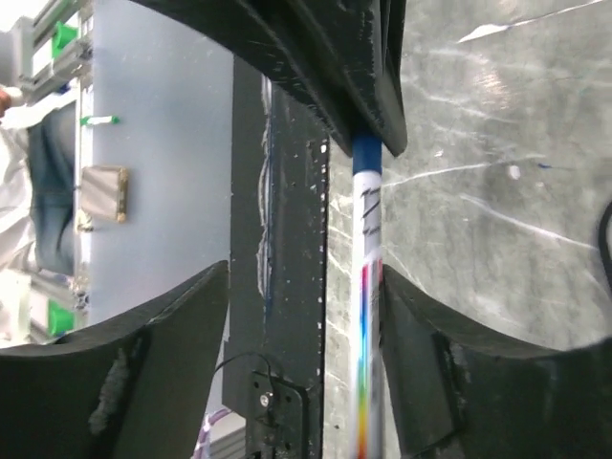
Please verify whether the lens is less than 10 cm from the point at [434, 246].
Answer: no
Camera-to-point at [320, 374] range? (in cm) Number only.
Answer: 30.2
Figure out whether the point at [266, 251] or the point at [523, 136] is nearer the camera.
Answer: point at [523, 136]
